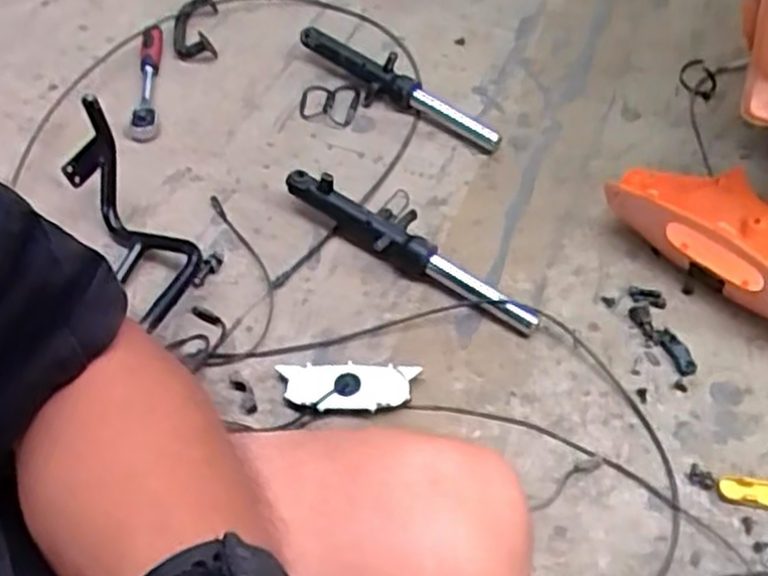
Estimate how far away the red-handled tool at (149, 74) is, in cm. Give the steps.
Edges: (150, 26), (142, 142)
Actual size parallel to the image plane ≈ 16.4 cm
Size in the image = sqrt((150 - 142)^2 + (142 - 26)^2) = 116 px
Focal length ≈ 780 px
Depth = focal length * actual size / size in the image = 780 * 16.4 / 116 = 110.3 cm
